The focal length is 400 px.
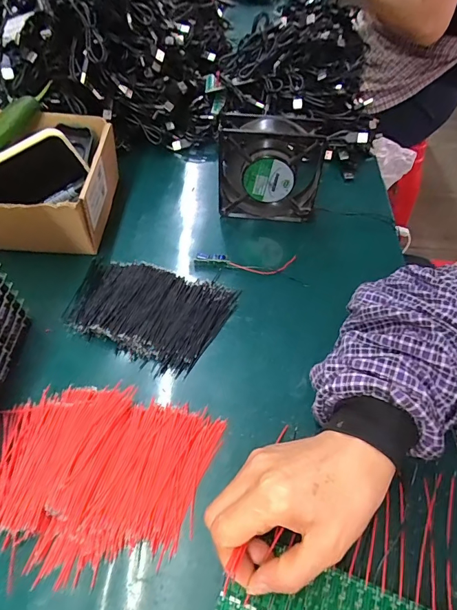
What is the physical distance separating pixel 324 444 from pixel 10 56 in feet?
1.987

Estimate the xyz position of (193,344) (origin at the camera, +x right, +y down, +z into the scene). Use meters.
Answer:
(-0.035, 0.039, 0.397)

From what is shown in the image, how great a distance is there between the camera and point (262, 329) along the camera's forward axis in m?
0.417

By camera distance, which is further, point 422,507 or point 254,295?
point 254,295

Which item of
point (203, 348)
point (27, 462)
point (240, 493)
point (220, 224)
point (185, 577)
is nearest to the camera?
point (240, 493)

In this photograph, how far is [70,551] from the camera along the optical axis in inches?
11.33

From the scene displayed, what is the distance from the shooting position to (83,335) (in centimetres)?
39.9

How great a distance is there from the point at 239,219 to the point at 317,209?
4.02 inches

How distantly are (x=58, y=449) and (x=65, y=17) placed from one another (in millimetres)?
510

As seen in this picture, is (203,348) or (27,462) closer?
(27,462)

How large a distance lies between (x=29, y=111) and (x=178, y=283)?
289mm

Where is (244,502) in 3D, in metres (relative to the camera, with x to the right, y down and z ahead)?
(0.010, 0.120, 0.243)

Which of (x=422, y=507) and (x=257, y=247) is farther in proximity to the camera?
(x=257, y=247)

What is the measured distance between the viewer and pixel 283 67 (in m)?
0.587

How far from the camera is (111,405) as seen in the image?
343mm

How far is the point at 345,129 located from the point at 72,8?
0.392 metres

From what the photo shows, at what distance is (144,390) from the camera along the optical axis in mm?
374

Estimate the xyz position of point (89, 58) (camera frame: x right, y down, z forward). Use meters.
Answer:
(-0.173, -0.307, 0.496)

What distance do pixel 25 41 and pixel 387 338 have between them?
562mm

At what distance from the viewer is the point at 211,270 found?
470 mm

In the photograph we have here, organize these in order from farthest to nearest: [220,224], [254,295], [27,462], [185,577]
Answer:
[220,224] → [254,295] → [27,462] → [185,577]

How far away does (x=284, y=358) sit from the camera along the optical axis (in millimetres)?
396

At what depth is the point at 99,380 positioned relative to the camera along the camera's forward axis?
0.380m
